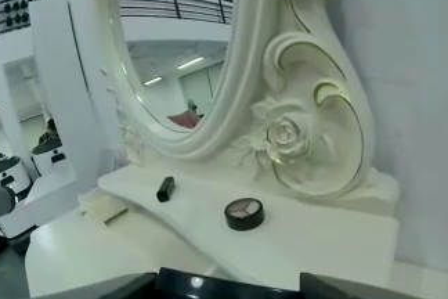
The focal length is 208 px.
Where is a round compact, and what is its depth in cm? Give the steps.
Position in the image: (242, 214)
Edges: (224, 214), (263, 214)
Size in the image = 263 - 224 = 39 px
Real size: about 4.7 cm
Distance = focal length * real size / size in the image = 208 * 4.7 / 39 = 25.1 cm
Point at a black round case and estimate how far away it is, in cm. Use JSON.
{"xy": [202, 297], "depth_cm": 7.6}
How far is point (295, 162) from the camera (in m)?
0.24
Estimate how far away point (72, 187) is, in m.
1.14
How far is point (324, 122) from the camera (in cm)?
21.2
